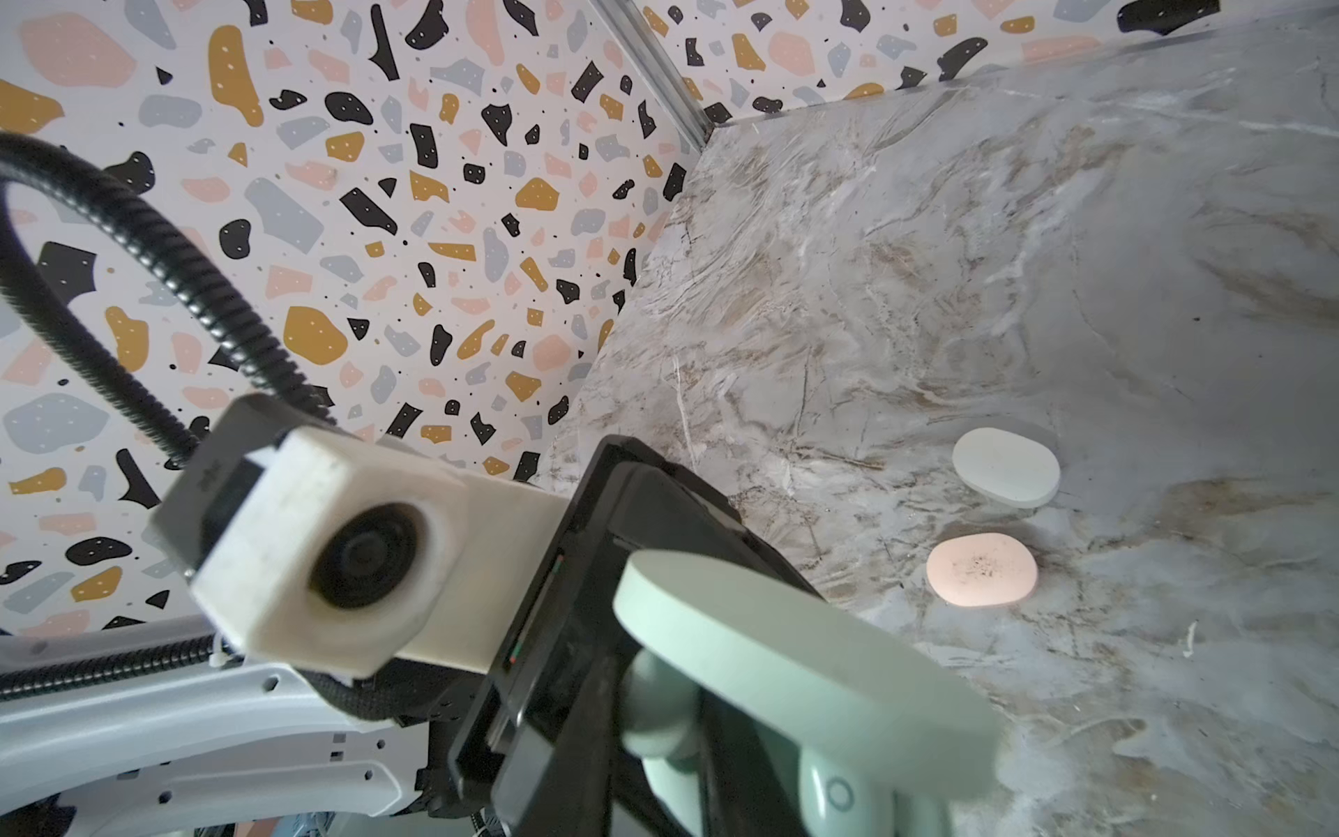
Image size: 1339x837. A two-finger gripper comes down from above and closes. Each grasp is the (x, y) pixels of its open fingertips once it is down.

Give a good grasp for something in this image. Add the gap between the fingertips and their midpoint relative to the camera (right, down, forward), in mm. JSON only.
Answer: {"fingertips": [[983, 515], [1029, 432]], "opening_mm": 62, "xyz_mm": [237, 38, 321]}

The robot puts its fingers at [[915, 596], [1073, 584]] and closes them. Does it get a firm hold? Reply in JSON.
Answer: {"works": true}

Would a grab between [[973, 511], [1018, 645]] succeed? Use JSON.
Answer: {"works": false, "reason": "blocked"}

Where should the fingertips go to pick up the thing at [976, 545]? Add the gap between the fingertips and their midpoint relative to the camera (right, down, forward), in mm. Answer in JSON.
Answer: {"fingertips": [[920, 602], [1051, 543]], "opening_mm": 86, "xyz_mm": [212, 98, 308]}

